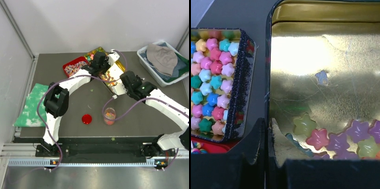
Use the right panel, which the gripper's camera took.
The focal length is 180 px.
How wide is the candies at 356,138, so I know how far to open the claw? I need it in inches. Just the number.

0.9

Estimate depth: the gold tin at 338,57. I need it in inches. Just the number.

6.8

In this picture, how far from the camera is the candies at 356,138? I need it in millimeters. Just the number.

172

